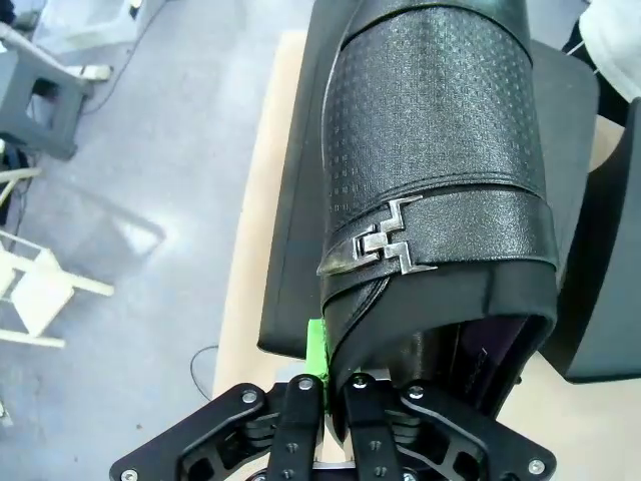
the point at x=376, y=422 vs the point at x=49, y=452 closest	point at x=376, y=422
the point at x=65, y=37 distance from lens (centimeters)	111.9
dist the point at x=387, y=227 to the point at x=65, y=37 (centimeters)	178.7
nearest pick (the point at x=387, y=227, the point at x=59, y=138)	point at x=387, y=227
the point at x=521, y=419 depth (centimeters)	30.9
